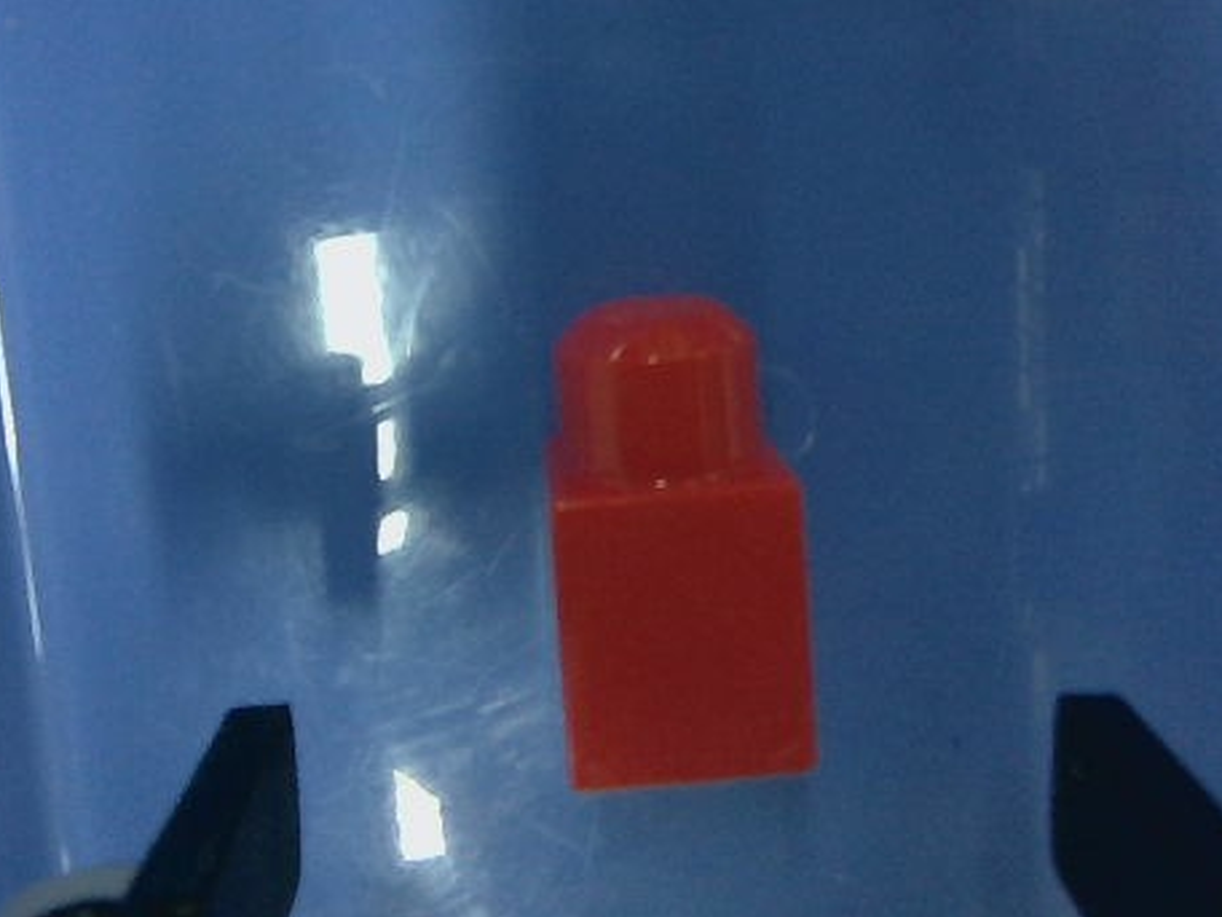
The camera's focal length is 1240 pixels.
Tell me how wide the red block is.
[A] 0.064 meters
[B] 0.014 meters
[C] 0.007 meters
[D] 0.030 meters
D

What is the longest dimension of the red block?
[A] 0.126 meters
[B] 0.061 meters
B

